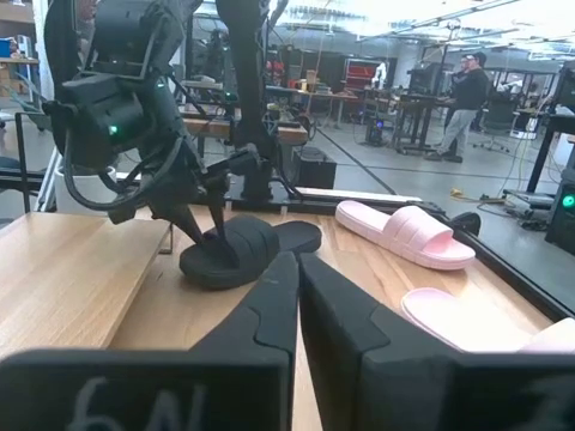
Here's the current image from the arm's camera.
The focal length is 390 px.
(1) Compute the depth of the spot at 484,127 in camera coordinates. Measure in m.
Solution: 4.87m
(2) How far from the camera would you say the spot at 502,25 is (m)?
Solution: 4.54m
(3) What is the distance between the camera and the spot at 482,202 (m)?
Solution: 4.32m
